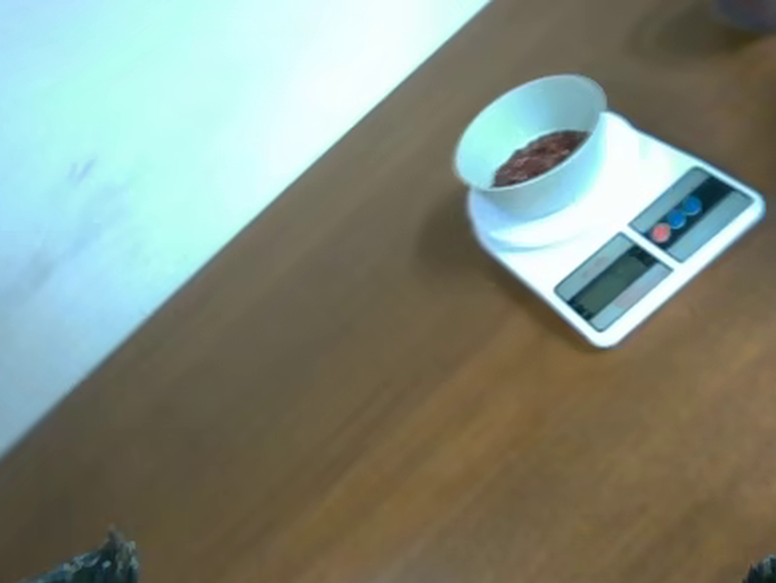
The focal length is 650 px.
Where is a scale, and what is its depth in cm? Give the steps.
Position in the image: (609, 255)
Edges: (526, 283), (677, 150)
Size in the image = √((677 - 526)² + (283 - 150)²) = 201 px
Actual size ≈ 15.4 cm
Distance = focal length × actual size / size in the image = 650 × 15.4 / 201 = 49.8 cm
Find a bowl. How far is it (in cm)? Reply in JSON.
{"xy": [556, 102], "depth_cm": 51.8}
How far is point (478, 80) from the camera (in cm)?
73.2
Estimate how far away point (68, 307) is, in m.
0.754
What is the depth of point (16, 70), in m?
0.621
